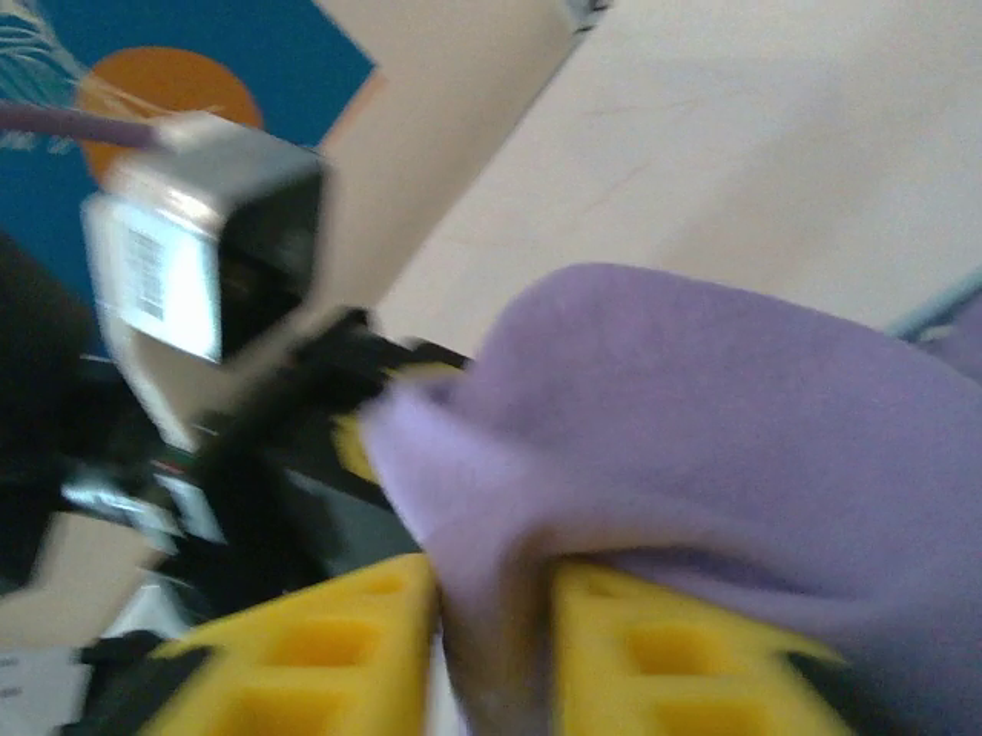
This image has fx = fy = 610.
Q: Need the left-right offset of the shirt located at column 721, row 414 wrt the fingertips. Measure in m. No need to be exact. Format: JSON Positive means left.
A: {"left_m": -0.04}
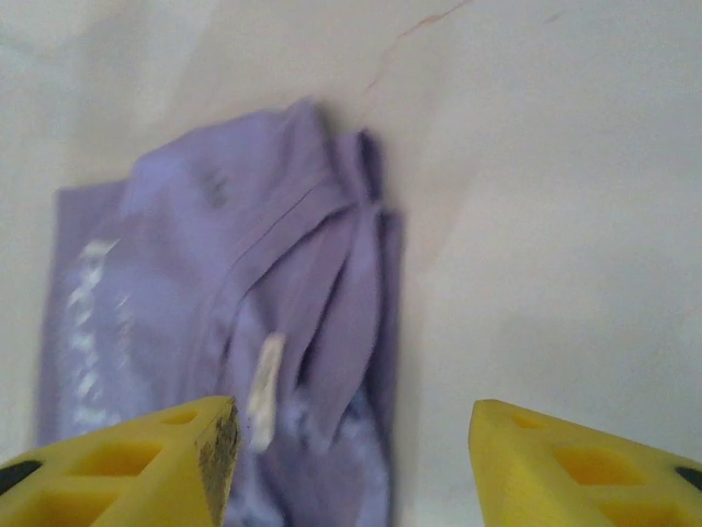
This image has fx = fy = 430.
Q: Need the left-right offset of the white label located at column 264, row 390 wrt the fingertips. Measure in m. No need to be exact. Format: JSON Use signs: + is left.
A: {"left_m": 0.04}
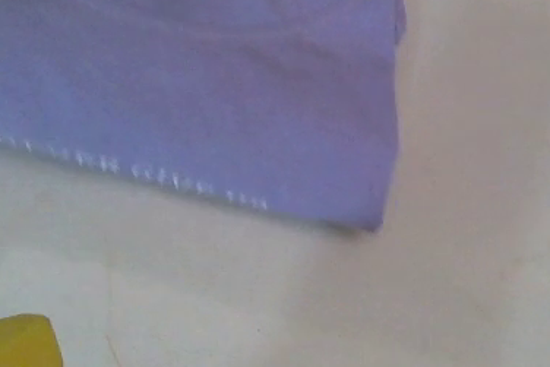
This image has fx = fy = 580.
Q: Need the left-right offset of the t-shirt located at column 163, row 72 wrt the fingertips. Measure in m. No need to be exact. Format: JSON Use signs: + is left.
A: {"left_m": 0.07}
